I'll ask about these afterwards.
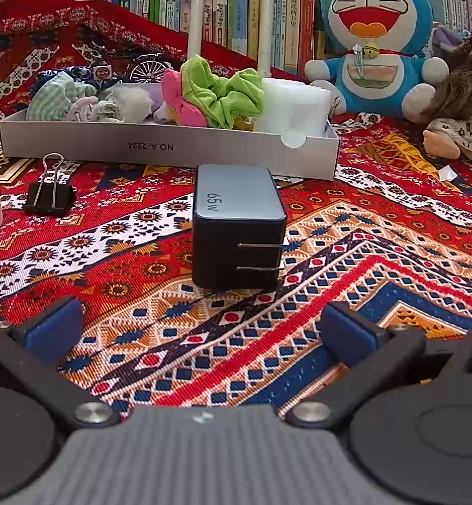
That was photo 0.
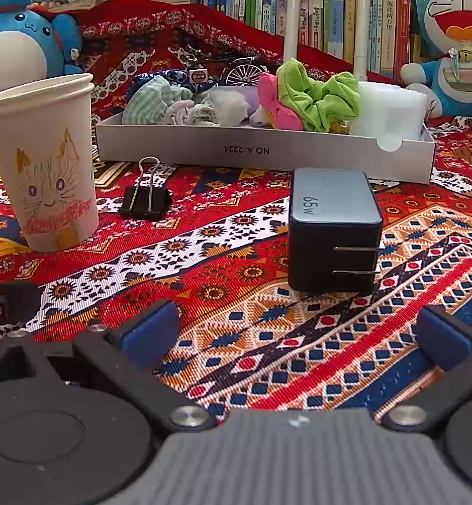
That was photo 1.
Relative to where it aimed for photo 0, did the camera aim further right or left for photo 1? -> left
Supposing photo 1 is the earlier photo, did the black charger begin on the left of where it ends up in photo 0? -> no
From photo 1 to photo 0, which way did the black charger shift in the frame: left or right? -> left
